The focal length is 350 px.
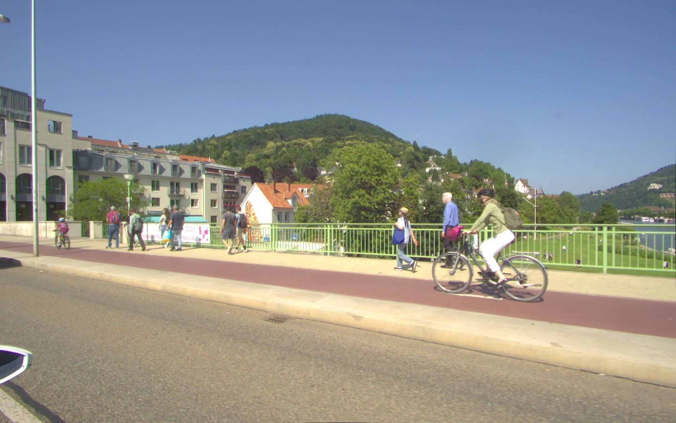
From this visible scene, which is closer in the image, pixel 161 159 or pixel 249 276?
pixel 249 276

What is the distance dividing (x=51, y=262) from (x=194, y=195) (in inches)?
2014

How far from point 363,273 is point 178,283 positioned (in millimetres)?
4084

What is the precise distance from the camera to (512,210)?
5.43m

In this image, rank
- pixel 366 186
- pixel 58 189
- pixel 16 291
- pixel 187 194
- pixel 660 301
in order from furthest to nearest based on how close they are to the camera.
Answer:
pixel 187 194, pixel 58 189, pixel 366 186, pixel 16 291, pixel 660 301

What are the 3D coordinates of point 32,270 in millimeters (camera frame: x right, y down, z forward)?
(-9335, 1532, 10535)

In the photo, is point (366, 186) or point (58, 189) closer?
point (366, 186)

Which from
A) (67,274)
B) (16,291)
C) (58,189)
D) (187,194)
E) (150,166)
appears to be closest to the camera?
(16,291)

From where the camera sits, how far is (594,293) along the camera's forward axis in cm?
591

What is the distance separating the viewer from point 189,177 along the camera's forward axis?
5870cm

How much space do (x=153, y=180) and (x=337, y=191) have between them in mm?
31632

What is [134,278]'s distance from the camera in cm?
811

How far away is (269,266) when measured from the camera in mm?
9415

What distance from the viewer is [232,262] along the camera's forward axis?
1016cm

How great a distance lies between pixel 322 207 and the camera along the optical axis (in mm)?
39727

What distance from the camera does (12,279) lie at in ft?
29.4

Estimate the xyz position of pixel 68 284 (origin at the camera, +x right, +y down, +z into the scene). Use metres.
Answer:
(-6.47, 1.52, 8.28)

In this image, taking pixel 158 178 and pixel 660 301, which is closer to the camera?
pixel 660 301

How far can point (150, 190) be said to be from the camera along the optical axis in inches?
2132

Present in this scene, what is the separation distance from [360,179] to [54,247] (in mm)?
23573

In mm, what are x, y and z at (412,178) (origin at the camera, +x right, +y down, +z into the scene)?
(8222, -4207, 38338)

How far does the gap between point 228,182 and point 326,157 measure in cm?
3078

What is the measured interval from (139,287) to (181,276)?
933mm
